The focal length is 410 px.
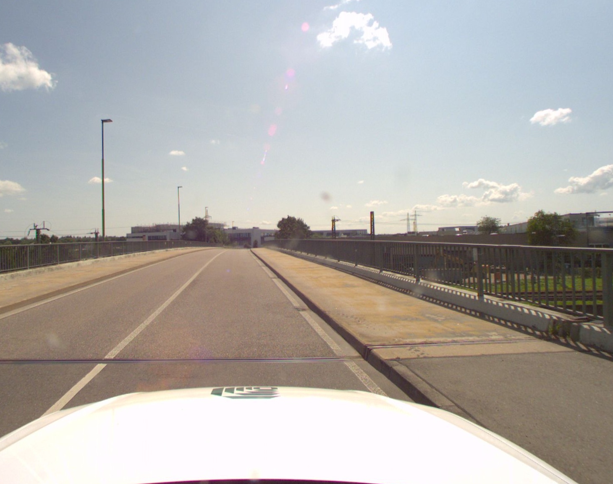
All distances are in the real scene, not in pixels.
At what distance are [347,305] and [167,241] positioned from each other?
124 ft

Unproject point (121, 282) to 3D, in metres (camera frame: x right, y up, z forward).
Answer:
(-6.13, -1.33, 12.75)

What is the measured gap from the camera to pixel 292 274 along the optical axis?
1458 cm

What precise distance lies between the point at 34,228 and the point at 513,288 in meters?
54.0

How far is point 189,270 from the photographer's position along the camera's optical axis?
17809 mm

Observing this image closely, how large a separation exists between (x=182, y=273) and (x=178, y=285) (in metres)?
4.12

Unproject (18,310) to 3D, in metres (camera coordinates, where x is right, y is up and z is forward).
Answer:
(-6.07, -1.44, 7.77)

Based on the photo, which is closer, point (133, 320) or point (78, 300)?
point (133, 320)

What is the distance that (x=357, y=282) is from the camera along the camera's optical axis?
11.9m

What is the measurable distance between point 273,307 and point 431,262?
3680 millimetres

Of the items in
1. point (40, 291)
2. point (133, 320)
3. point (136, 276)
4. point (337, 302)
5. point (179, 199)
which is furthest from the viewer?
point (179, 199)

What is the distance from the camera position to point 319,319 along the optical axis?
7.54 meters

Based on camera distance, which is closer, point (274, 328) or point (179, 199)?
point (274, 328)

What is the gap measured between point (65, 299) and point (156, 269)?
904 centimetres

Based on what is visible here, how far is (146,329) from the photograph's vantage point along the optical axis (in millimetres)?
6430

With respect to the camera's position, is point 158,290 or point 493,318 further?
point 158,290

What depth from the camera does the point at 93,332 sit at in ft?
20.0

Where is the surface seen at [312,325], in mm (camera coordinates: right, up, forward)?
(66, -1402, 7092)

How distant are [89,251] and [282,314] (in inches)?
622

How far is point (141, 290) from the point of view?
11.0m

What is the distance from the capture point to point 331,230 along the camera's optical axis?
2905 inches

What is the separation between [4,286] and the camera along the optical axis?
10.4 m

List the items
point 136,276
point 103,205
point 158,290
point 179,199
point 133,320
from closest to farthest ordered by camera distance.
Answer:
1. point 133,320
2. point 158,290
3. point 136,276
4. point 103,205
5. point 179,199
